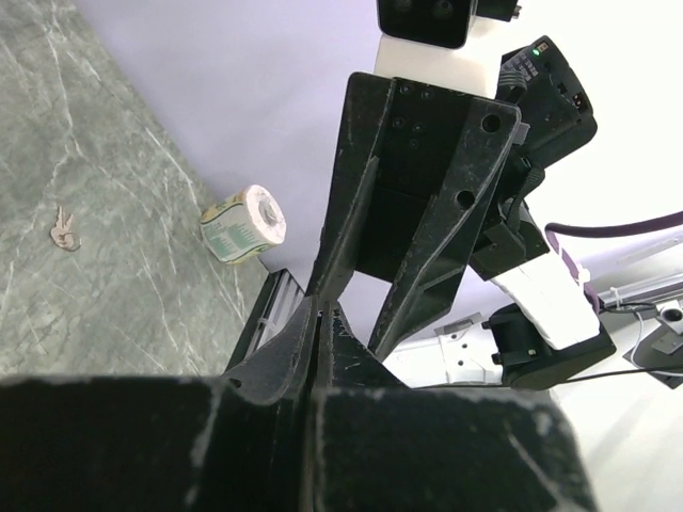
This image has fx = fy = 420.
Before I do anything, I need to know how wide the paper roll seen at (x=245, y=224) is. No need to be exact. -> That'd be about 13 cm.
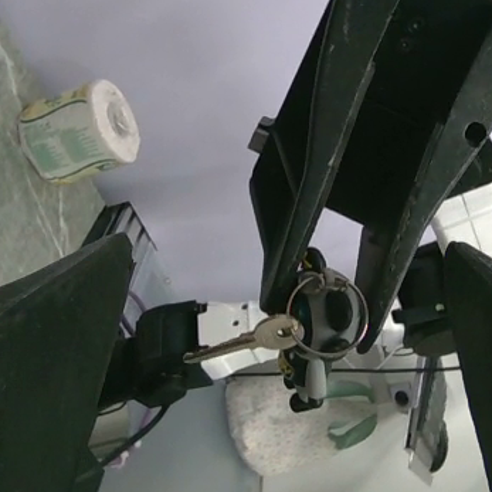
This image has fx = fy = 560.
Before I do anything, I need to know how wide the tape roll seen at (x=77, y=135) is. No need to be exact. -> That'd be about 12 cm.
